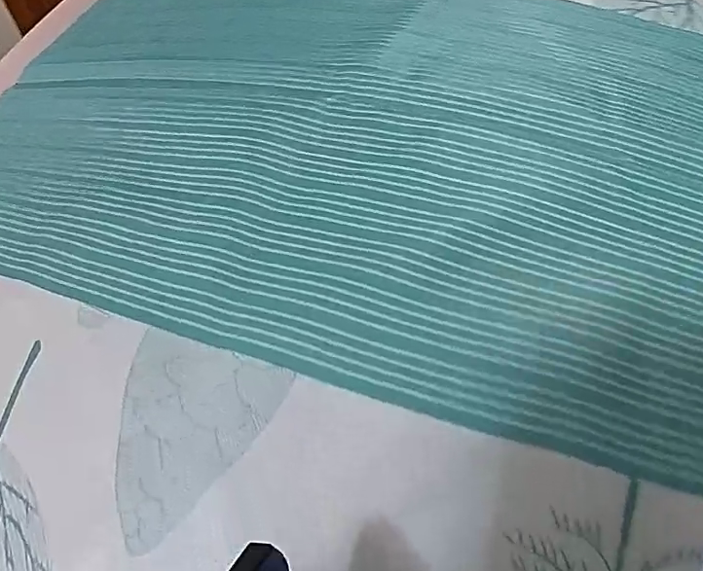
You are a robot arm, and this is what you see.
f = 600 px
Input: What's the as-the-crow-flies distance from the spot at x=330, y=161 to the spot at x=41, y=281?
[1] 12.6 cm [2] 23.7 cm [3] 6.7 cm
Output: [1] 12.6 cm
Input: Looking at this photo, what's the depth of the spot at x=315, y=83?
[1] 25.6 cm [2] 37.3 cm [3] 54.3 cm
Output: [1] 25.6 cm
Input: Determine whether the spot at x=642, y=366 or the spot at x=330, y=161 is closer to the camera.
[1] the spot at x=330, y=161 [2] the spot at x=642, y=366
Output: [2] the spot at x=642, y=366
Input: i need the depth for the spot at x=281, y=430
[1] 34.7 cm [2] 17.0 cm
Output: [2] 17.0 cm
